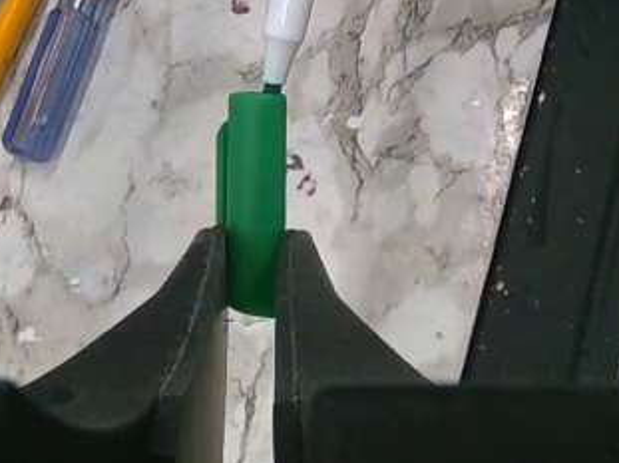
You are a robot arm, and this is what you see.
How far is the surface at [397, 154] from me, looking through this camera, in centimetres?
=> 34.4 cm
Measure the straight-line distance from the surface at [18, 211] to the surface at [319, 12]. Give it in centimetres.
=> 16.1 cm
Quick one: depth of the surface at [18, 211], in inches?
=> 13.2 in
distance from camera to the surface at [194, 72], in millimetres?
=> 347 mm
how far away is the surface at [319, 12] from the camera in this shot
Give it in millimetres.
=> 353 mm
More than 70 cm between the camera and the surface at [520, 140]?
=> No
